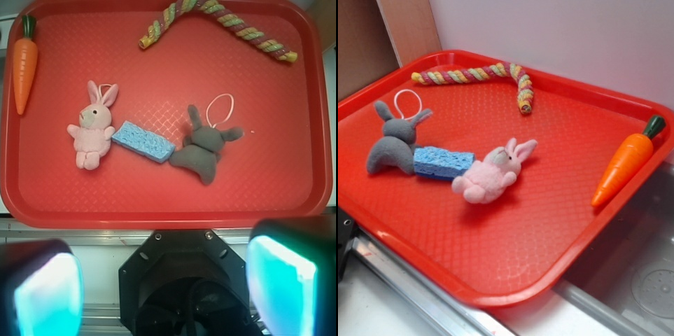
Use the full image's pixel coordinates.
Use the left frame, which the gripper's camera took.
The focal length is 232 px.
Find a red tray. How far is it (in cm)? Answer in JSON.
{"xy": [163, 203], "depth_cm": 30.5}
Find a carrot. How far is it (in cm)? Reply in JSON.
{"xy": [24, 66], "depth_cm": 29.6}
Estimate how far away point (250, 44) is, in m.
0.320
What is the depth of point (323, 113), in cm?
30.0
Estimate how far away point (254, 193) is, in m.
0.308
